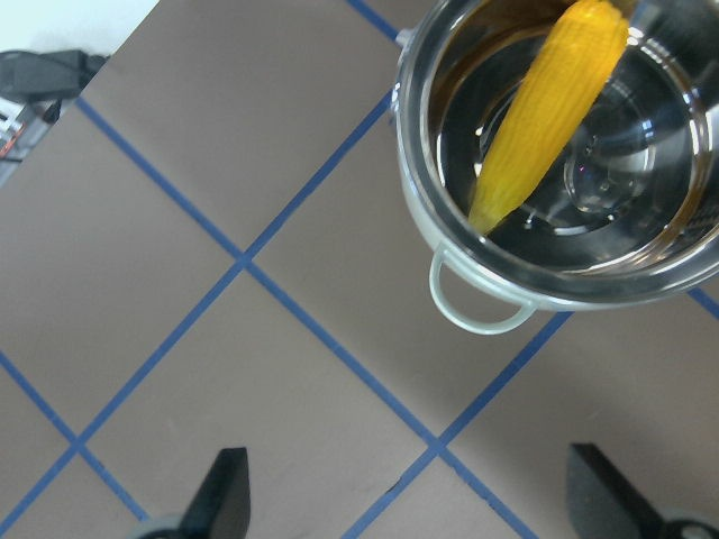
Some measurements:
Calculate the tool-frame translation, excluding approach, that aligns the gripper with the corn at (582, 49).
Shift 134 mm right and 184 mm up.
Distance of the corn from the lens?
That's 345 mm.
